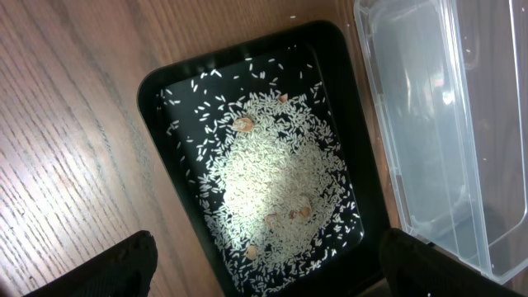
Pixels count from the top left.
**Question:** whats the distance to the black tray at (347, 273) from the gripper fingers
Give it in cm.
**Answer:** 27.4 cm.

